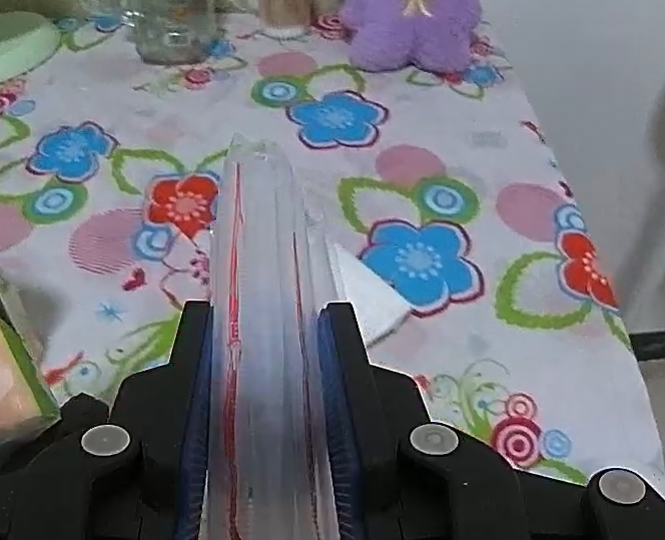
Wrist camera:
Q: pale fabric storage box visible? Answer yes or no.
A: no
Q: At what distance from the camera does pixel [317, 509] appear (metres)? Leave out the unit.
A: 0.102
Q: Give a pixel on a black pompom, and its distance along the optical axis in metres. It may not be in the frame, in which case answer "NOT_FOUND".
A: NOT_FOUND
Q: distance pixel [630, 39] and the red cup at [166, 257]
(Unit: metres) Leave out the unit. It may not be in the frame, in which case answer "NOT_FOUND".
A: NOT_FOUND
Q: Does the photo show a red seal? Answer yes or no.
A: yes
